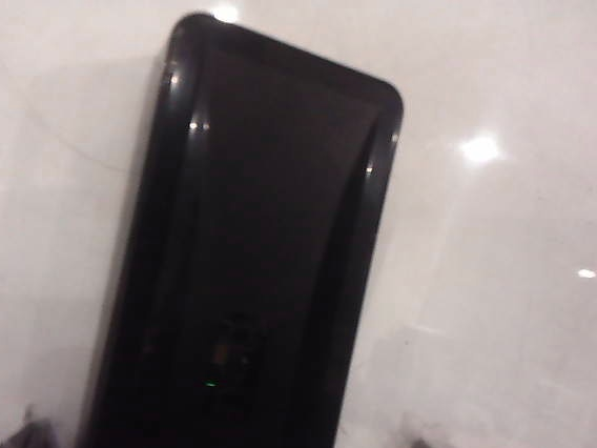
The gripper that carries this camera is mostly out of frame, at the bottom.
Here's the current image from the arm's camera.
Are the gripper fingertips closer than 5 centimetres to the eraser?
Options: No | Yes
Yes
